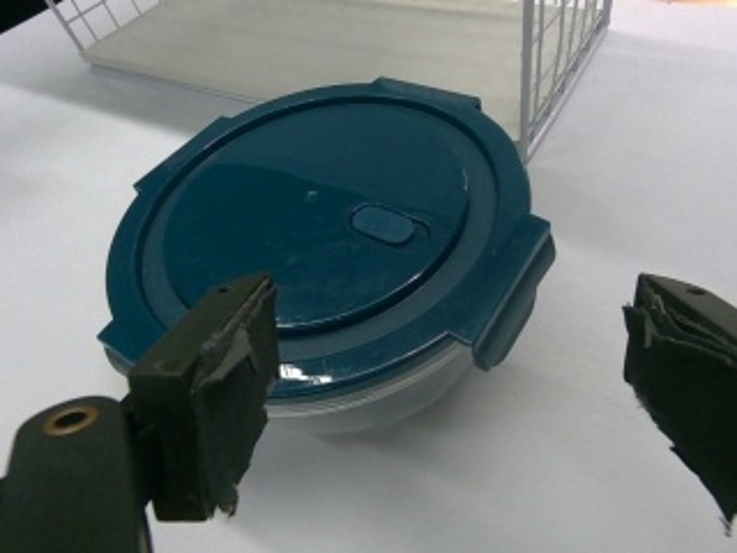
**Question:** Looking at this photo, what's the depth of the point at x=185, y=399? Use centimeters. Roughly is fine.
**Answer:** It's about 7cm away.

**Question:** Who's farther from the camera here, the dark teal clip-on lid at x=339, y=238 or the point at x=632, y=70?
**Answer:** The point at x=632, y=70, it's more distant.

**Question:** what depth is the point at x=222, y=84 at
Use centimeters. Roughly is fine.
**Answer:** Roughly 36cm from the viewpoint.

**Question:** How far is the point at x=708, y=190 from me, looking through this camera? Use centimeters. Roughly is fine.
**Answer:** I'd say 23cm.

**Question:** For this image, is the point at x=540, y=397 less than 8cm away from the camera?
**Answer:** Nope

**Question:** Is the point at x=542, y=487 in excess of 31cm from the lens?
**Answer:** Nope

